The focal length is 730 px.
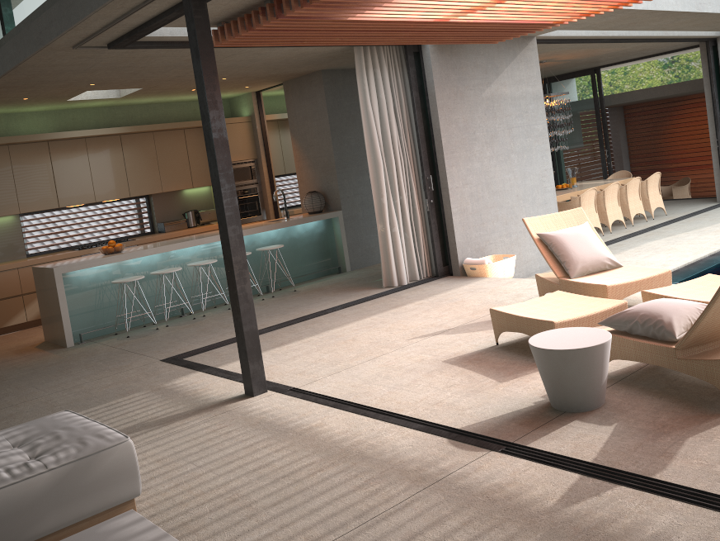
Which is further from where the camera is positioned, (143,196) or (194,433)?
(143,196)

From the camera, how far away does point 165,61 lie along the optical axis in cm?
780

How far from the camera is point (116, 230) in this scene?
1134cm

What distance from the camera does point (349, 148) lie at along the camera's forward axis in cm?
1068

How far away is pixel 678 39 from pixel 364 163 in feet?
22.0

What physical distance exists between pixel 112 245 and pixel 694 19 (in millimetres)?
8930

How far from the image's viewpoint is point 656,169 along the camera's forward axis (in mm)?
20094

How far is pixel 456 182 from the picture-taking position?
9018mm

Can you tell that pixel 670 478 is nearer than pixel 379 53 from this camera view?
Yes

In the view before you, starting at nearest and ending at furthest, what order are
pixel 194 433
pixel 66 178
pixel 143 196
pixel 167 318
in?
1. pixel 194 433
2. pixel 167 318
3. pixel 66 178
4. pixel 143 196

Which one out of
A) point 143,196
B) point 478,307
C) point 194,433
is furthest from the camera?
point 143,196

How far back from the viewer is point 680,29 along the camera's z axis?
11703 millimetres

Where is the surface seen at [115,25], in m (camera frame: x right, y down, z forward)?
(-1.96, -1.96, 5.71)

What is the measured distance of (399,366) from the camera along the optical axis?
5.66m

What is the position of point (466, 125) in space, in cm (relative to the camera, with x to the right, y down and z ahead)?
(135, -183, 912)

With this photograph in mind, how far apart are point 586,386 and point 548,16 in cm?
464

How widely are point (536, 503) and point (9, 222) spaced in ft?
30.0

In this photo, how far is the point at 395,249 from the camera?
350 inches

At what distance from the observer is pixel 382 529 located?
3.23m

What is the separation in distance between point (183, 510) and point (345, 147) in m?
7.58

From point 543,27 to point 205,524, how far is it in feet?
21.7

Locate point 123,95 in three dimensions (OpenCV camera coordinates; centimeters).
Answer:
(-333, -246, 1010)
